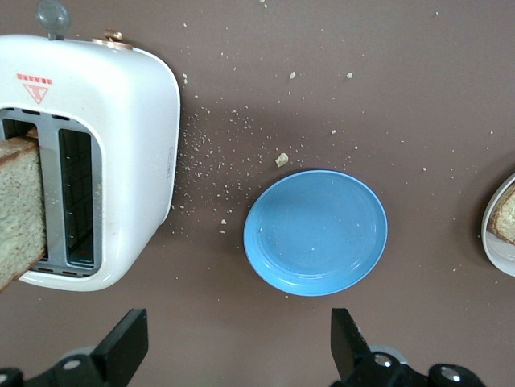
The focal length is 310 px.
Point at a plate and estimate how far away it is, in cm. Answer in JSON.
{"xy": [315, 233], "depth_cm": 44.7}
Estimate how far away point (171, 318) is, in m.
0.517
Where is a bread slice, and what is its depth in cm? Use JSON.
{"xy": [22, 209], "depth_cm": 24.4}
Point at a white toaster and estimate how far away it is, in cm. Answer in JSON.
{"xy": [99, 98], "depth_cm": 22.8}
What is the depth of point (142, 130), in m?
0.266
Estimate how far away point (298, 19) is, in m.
0.349
